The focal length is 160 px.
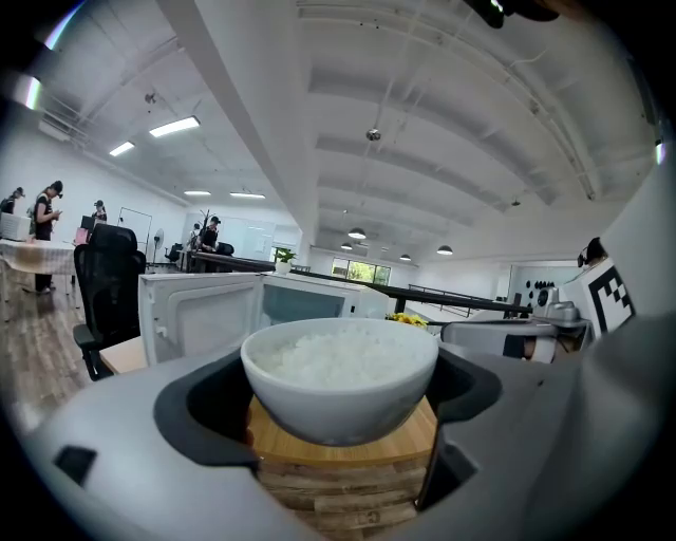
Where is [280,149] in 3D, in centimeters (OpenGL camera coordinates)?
(-72.6, 151.2, -162.8)

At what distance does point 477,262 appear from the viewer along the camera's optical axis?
14.583 ft

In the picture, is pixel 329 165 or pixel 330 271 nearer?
pixel 329 165

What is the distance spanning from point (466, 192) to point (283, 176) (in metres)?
4.260

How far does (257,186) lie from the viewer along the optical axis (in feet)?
13.258

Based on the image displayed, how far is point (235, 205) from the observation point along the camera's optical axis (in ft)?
14.997

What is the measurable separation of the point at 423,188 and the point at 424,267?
3.367 metres

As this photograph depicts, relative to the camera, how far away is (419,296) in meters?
0.992

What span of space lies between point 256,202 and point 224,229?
1.348 meters

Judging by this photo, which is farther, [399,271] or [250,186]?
[399,271]

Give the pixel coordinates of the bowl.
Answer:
(340, 381)

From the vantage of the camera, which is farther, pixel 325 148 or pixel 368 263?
pixel 368 263

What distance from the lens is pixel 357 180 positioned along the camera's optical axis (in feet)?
12.648

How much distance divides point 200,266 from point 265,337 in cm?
141.7

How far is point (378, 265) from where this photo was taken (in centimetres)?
601.7

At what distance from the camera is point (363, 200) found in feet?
15.001

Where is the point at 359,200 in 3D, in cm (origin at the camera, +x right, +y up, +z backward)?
(62.9, 217.4, -460.8)

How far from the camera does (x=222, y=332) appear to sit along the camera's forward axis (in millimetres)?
317
